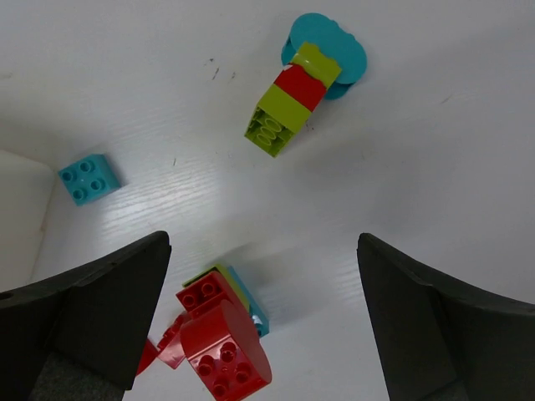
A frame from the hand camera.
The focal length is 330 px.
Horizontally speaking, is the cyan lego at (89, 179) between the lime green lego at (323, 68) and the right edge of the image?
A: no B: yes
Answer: A
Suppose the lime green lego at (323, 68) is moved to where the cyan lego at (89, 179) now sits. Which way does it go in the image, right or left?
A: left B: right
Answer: A
